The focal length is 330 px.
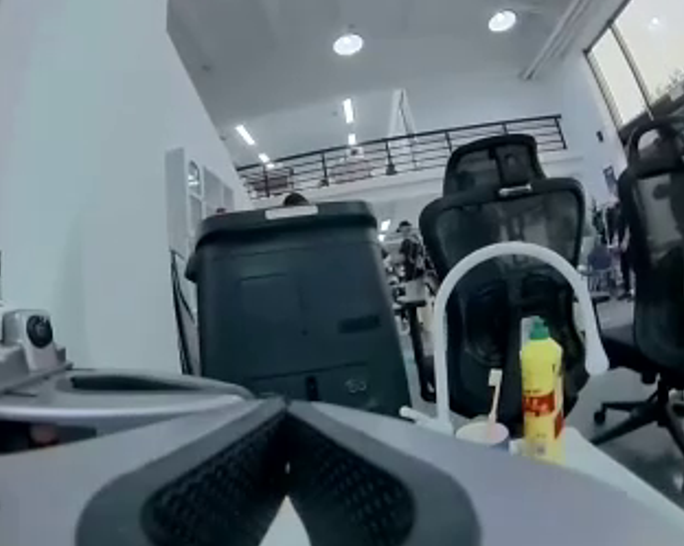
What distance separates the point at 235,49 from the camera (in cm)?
417.5

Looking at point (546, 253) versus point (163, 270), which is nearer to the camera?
point (546, 253)

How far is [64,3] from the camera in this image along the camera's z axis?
402mm

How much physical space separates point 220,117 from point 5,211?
18.218ft

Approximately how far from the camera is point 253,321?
2.581 feet

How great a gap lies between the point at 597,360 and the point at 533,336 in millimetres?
95

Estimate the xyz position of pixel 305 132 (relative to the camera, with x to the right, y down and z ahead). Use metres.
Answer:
(-0.599, -2.448, 5.416)

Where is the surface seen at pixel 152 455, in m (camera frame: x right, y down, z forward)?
(-0.045, 0.046, 0.069)

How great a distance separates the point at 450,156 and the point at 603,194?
5023 millimetres

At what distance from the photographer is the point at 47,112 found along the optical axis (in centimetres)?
38.3

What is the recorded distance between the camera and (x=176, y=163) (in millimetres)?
1879

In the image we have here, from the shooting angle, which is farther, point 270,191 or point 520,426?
point 270,191

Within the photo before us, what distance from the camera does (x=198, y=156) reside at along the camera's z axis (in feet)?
7.61

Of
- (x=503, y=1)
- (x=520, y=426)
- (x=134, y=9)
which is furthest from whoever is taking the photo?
(x=503, y=1)

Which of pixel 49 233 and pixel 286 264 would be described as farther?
pixel 286 264

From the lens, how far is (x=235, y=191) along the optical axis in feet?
9.67

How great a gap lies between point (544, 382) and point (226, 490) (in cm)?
46.5

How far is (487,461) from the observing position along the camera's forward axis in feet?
0.25

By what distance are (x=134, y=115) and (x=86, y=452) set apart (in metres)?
0.68

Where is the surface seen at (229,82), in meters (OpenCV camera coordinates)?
(-1.799, -3.131, 4.676)

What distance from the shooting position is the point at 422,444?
0.09m

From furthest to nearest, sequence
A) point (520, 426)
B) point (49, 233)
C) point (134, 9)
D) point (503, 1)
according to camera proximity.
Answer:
1. point (503, 1)
2. point (520, 426)
3. point (134, 9)
4. point (49, 233)

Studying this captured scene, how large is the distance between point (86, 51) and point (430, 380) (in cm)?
126.9
